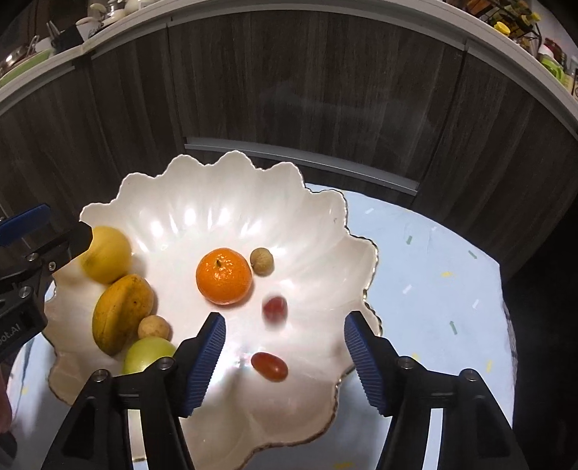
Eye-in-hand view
please estimate depth for pixel (213, 227)

Around 25.3 centimeters.

Which of the two, pixel (316, 298) or pixel (357, 143), is further from the camera?

Pixel (357, 143).

Is pixel (228, 132) more distant from the camera than 100 centimeters? (Y/N)

N.

Could you check which is nearer to the camera, pixel (433, 295) or pixel (108, 136)?

Pixel (433, 295).

what's the real distance pixel (192, 129) to pixel (108, 136)

Around 39.8 centimeters.

Pixel (316, 298) is how far from pixel (433, 295)?

Around 13.4 centimeters.

What's the depth to pixel (192, 129)?

Around 52.7 centimeters.

Pixel (228, 132) and pixel (357, 143): distance?

Around 29.0 centimeters.

